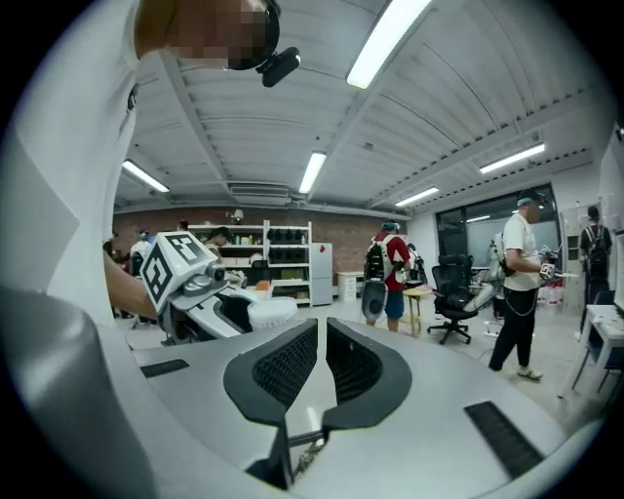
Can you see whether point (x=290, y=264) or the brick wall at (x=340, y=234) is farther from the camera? brick wall at (x=340, y=234)
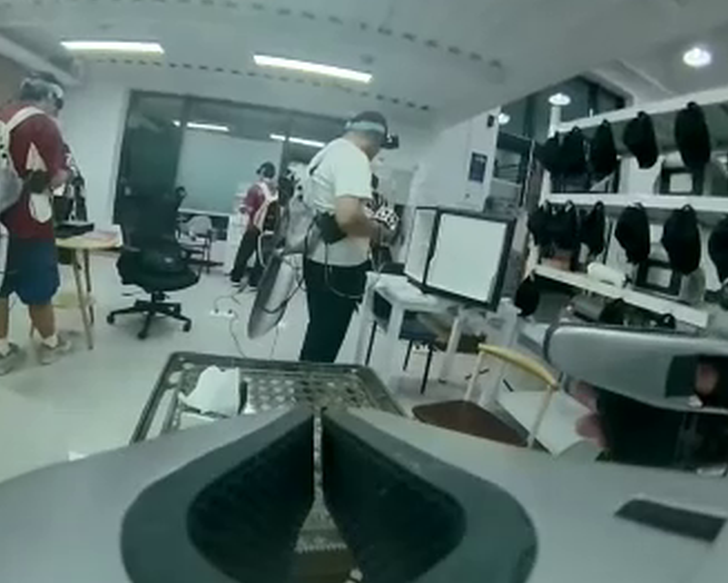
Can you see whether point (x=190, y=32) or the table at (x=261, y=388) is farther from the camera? point (x=190, y=32)
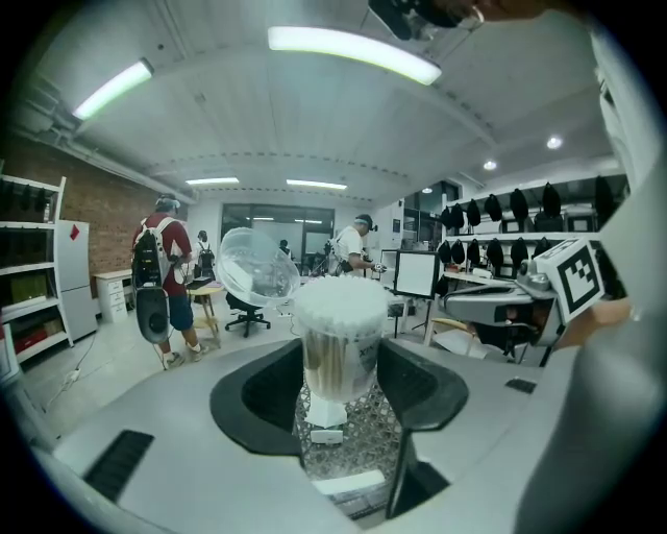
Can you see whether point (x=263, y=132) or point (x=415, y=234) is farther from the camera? point (x=415, y=234)
